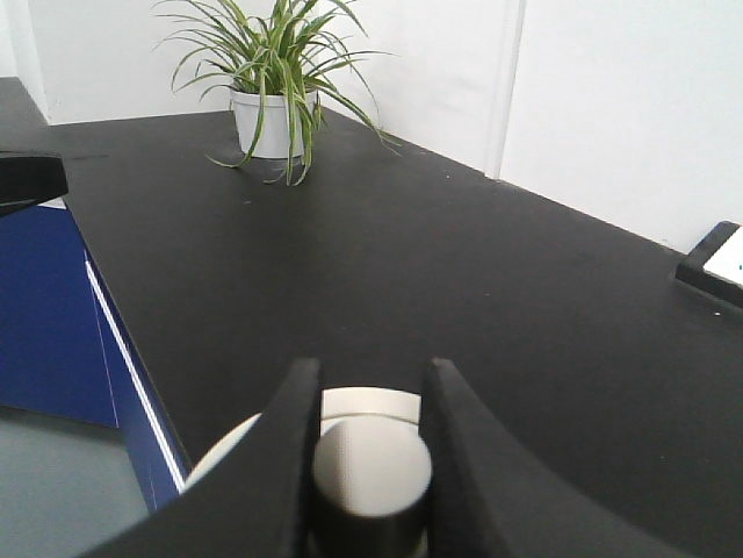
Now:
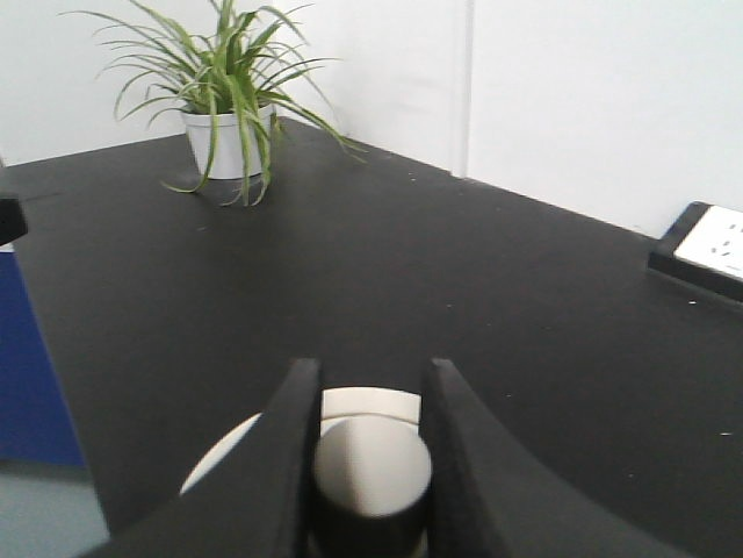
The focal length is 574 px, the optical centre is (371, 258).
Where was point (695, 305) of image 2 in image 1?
[720, 316]
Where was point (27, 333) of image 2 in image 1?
[59, 287]
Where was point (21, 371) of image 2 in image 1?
[48, 324]
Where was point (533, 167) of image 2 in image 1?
[568, 175]
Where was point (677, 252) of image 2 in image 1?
[705, 267]
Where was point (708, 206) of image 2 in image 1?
[737, 226]
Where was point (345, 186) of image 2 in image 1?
[382, 176]
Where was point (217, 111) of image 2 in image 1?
[266, 91]
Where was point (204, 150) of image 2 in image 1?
[251, 128]
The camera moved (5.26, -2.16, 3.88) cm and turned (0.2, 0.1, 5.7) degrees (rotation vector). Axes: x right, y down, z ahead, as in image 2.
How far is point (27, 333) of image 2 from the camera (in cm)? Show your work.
Match in image 1: (59, 287)
Lens distortion: small
With the camera's turn undone = (59, 287) rotated by (-0.2, -0.1, -5.7) degrees = (62, 320)
Parallax in x = 62 − 27 = 35 px
Pixels from centre = 62 − 371 = -309 px
Depth = (focal length × move right − pixels from centre × move ahead) / parallax = (574 × 5.26 − (-309) × 3.88) / 35 = (3019.24 − (-1198.92)) / 35 = 4218.16 / 35 = 120.5 cm
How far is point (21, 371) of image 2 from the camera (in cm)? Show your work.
Match in image 1: (48, 324)
Lens distortion: small
With the camera's turn undone = (48, 324) rotated by (-0.2, -0.1, -5.7) degrees = (55, 358)
Parallax in x = 55 − 21 = 34 px
Pixels from centre = 55 − 371 = -316 px
Depth = (focal length × move right − pixels from centre × move ahead) / parallax = (574 × 5.26 − (-316) × 3.88) / 34 = (3019.24 − (-1226.08)) / 34 = 4245.32 / 34 = 124.9 cm
